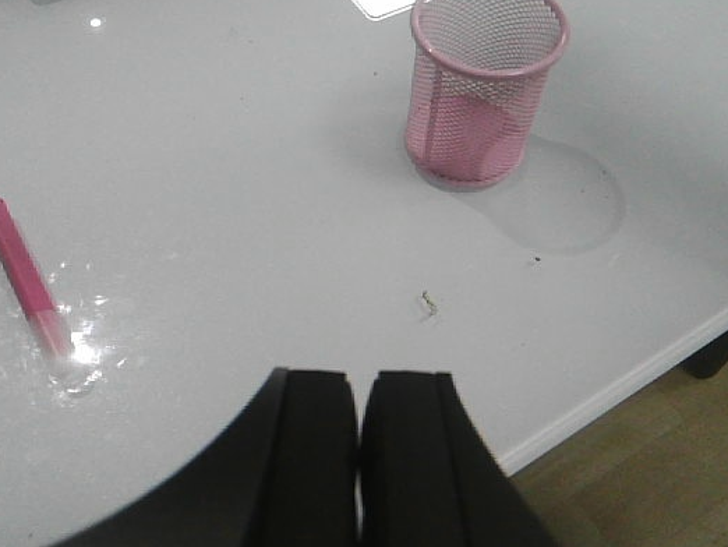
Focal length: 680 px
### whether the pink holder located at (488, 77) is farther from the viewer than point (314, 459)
yes

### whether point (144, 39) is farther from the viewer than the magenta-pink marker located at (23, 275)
yes

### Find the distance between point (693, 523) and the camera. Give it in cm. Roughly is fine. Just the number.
108

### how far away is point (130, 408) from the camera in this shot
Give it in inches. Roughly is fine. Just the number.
14

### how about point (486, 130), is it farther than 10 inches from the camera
yes

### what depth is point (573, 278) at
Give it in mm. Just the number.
414

